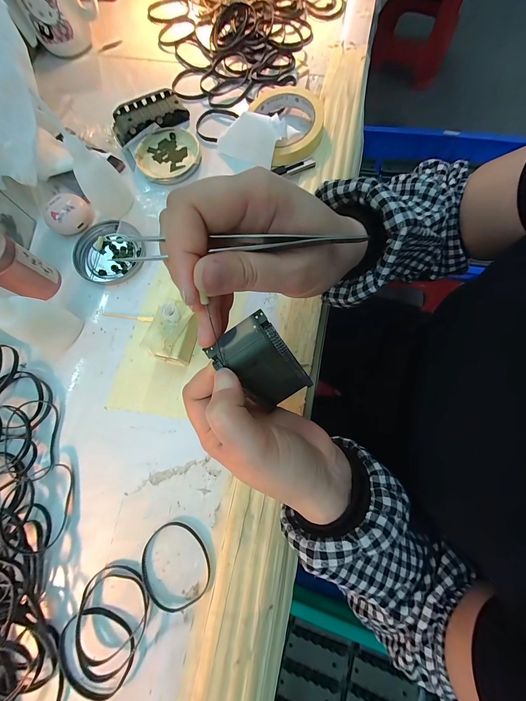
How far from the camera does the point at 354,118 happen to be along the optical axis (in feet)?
1.066

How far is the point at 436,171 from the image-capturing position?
0.256m

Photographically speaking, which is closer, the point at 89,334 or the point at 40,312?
the point at 40,312

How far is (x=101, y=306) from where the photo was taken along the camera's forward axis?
28.4 cm

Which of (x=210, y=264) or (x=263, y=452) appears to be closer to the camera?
(x=210, y=264)

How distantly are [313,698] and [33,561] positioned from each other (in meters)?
0.442

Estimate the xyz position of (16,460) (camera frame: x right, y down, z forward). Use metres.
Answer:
(-0.235, 0.105, 0.242)

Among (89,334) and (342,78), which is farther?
(342,78)

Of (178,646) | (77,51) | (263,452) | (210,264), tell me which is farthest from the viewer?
(77,51)

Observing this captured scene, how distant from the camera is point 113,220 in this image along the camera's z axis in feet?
1.003

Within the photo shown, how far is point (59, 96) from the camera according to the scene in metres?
0.364

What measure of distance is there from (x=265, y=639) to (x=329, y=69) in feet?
2.116

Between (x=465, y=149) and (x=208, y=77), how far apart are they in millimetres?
660

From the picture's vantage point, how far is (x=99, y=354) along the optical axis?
0.270 m

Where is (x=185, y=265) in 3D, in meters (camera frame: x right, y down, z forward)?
(-0.034, -0.037, 0.112)

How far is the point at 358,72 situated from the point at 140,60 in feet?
1.057

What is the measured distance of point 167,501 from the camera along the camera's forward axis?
0.235m

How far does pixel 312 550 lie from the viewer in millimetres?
160

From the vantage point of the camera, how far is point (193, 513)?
0.231m

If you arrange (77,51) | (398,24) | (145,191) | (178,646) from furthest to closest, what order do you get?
(398,24) → (77,51) → (145,191) → (178,646)

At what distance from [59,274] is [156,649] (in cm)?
37.6

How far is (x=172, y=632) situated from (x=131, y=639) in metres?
0.033

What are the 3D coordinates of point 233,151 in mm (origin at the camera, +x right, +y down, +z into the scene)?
(-37, -251, 318)
